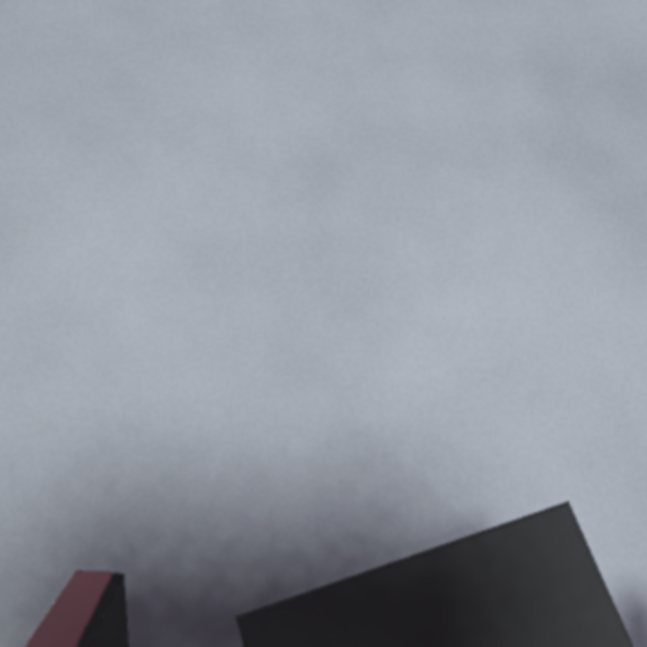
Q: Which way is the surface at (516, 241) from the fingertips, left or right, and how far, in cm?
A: right 2.4
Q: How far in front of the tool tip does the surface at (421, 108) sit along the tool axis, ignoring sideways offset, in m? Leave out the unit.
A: 0.099
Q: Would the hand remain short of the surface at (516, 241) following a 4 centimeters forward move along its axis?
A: Yes.
